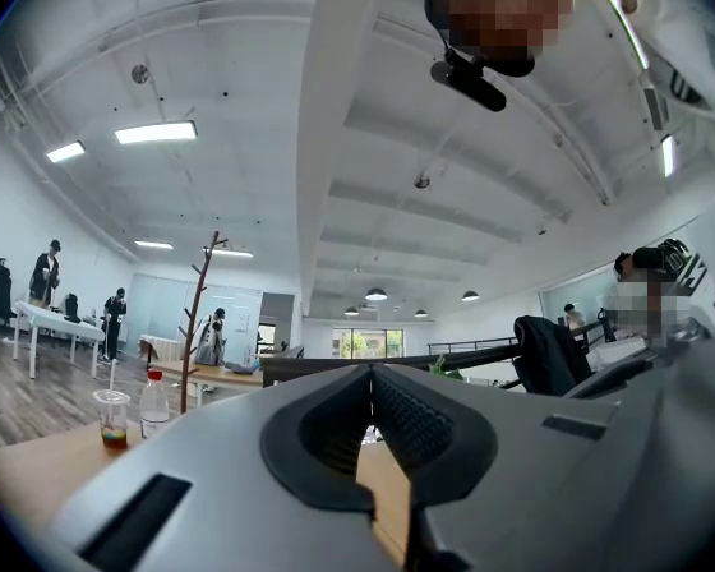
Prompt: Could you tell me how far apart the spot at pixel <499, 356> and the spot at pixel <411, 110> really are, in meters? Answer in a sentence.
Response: A string stretched from the spot at pixel <499, 356> to the spot at pixel <411, 110> would measure 2.75 m.

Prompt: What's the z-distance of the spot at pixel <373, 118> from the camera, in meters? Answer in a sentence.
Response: The distance between the lens and the spot at pixel <373, 118> is 1.97 m.

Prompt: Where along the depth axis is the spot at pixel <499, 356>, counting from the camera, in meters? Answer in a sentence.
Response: In camera coordinates, the spot at pixel <499, 356> has a depth of 0.87 m.

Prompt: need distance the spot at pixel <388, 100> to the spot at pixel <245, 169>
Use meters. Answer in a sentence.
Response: The real-world distance between the spot at pixel <388, 100> and the spot at pixel <245, 169> is approximately 2.50 m.

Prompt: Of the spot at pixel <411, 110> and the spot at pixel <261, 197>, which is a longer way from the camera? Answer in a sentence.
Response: Of the spot at pixel <411, 110> and the spot at pixel <261, 197>, the one farther from the camera is the spot at pixel <261, 197>.

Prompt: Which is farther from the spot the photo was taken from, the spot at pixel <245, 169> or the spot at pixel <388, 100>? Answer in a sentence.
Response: Between the spot at pixel <245, 169> and the spot at pixel <388, 100>, the greater distance from the camera belongs to the spot at pixel <245, 169>.

